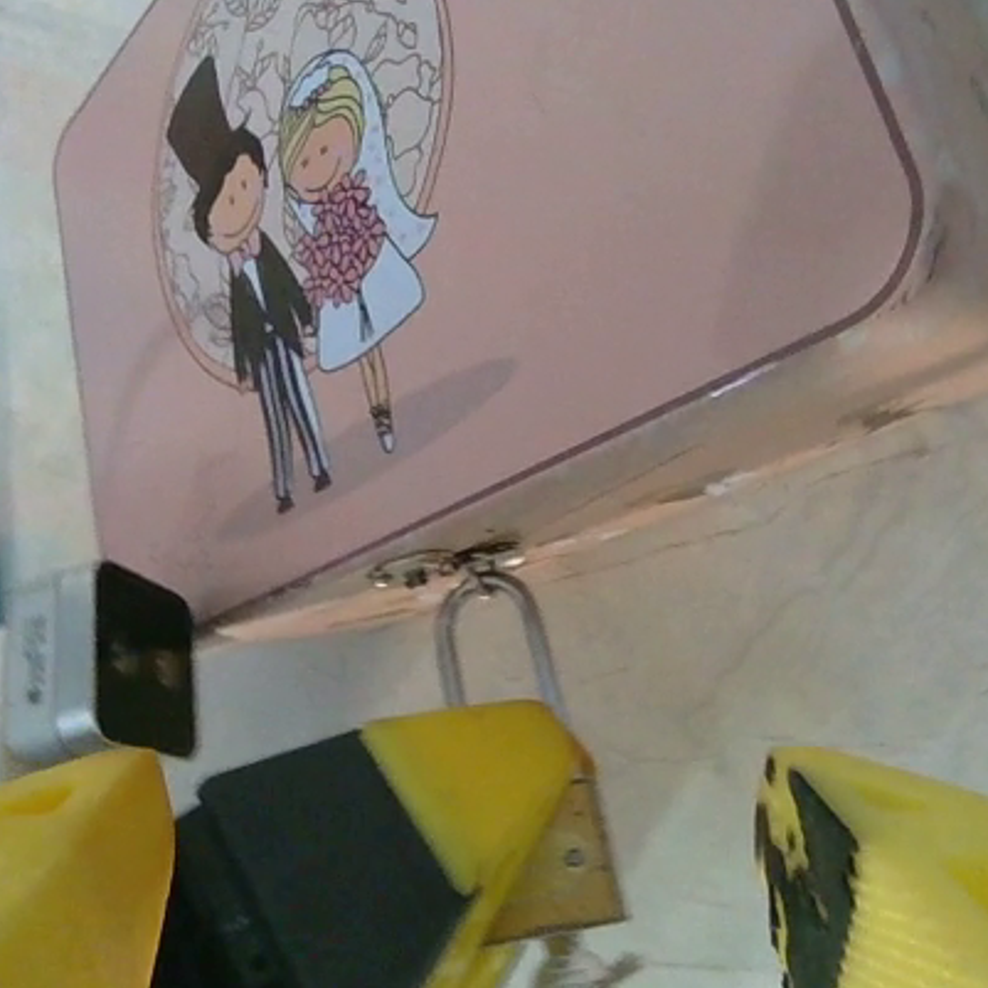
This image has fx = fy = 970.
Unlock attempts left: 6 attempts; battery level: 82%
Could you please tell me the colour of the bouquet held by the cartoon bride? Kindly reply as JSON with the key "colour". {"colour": "pink"}
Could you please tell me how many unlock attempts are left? 6 attempts
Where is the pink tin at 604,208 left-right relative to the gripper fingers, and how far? 2.4 cm right
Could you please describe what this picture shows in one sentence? A pink tin decorated with a cartoon bride and groom sits on a pale surface with a padlock hanging from its clasp, while yellow and black gripper fingers reach in from the bottom of the view.
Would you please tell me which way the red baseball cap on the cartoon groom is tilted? The groom is actually wearing a dark top hat, not a red baseball cap.
